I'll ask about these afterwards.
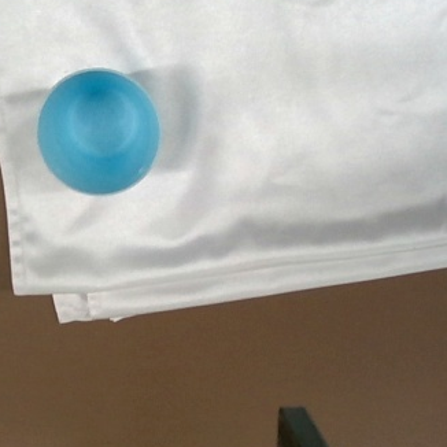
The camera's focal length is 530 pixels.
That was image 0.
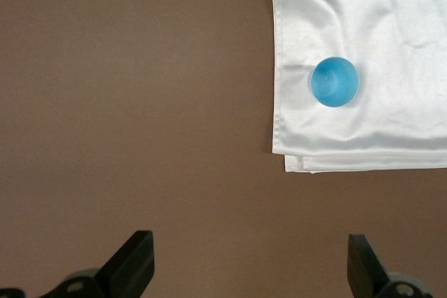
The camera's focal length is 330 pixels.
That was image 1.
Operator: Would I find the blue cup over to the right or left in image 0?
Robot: Left
